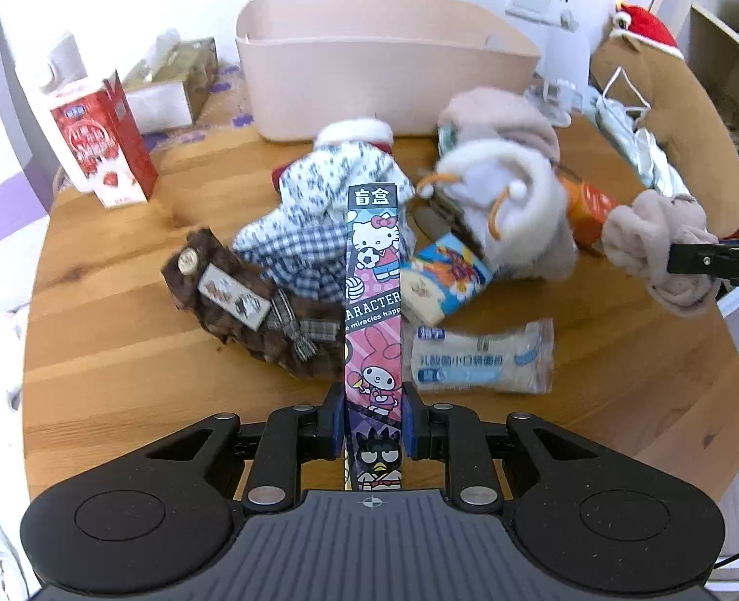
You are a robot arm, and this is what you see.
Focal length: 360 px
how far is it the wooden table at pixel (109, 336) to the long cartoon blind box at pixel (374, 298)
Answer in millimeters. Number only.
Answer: 215
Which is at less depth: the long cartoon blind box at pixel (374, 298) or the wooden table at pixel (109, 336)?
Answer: long cartoon blind box
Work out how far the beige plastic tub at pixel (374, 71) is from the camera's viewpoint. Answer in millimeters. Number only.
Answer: 257
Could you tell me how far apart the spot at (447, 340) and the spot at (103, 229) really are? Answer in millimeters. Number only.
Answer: 318
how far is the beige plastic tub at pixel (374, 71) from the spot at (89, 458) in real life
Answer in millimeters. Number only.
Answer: 366
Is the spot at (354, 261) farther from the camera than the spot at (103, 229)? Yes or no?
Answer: no
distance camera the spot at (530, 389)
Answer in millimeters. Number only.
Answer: 215
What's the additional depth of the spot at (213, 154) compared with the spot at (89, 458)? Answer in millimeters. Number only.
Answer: 153
